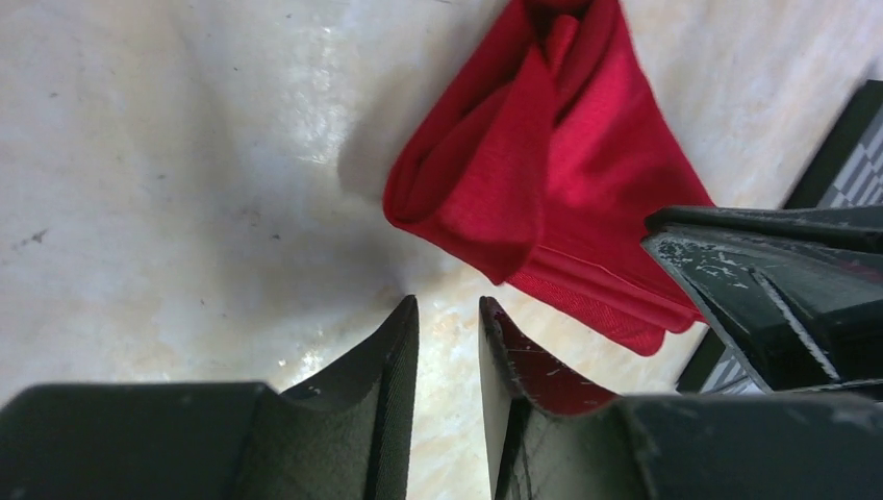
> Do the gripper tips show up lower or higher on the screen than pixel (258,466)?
higher
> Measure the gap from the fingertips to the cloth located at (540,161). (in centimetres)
5.8
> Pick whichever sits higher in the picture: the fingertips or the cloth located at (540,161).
the cloth located at (540,161)
